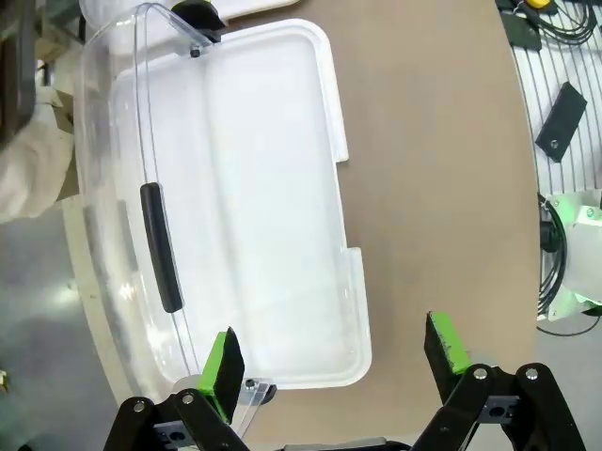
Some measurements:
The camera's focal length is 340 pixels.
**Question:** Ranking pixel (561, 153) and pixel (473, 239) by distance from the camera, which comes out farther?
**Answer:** Pixel (561, 153), it's more distant.

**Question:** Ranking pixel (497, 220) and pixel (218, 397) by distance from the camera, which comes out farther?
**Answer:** Pixel (497, 220), it's more distant.

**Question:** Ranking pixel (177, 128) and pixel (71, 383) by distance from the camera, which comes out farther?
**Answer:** Pixel (71, 383), it's more distant.

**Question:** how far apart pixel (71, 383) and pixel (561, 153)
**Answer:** approx 253.0cm

